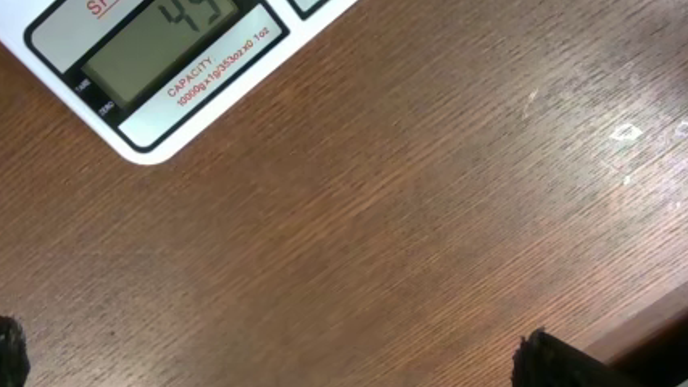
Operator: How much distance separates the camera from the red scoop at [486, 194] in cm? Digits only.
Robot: not in this picture
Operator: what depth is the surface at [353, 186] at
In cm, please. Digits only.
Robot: 21.6
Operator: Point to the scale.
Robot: [173, 26]
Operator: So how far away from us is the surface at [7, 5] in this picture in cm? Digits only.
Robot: 14.8
